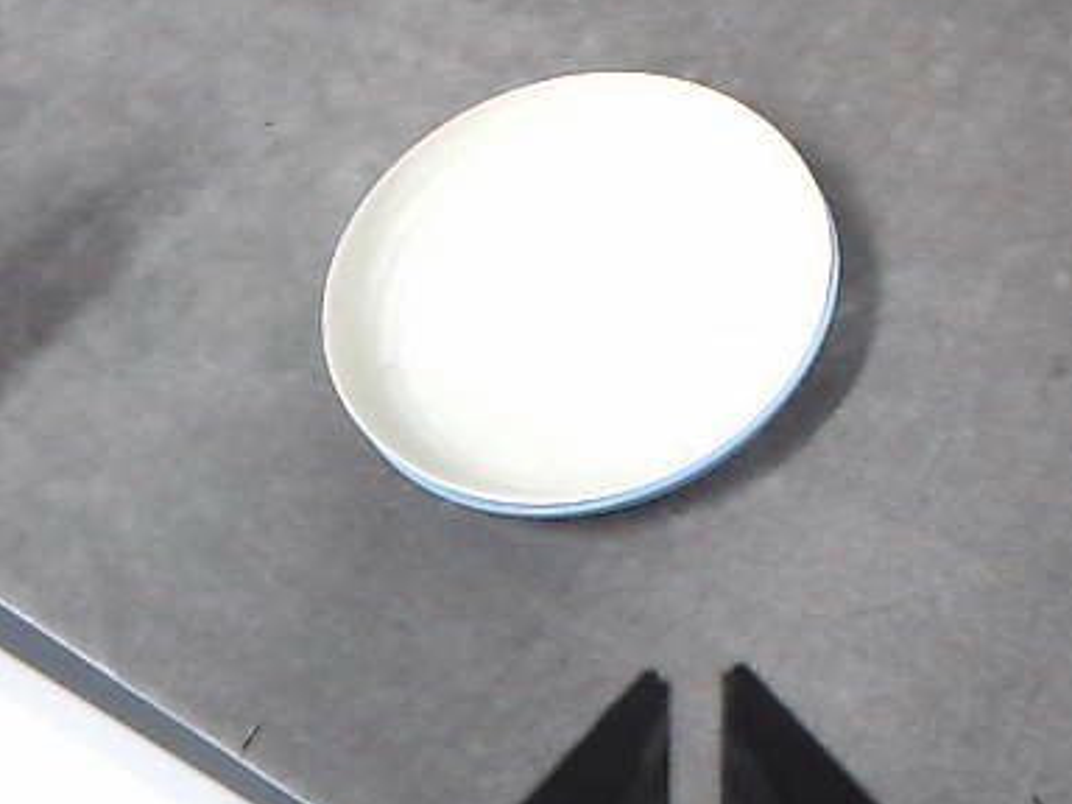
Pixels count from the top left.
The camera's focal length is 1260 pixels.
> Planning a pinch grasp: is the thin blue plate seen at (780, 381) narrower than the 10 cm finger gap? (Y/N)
N
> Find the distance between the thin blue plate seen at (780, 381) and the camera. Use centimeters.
Close to 44.8 cm.
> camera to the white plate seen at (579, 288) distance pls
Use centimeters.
Estimated at 51.2 cm.
